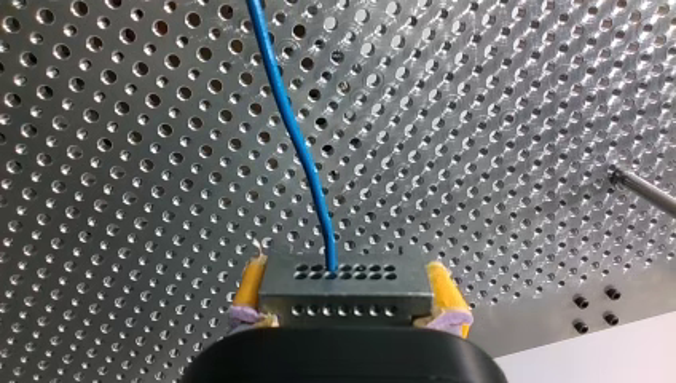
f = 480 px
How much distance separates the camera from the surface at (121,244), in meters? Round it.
0.34 m

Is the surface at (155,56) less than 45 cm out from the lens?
yes

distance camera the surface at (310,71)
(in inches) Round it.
12 in

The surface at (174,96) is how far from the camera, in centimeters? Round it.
30 cm

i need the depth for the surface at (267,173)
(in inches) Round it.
13 in

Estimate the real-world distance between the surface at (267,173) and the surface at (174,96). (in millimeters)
76 mm

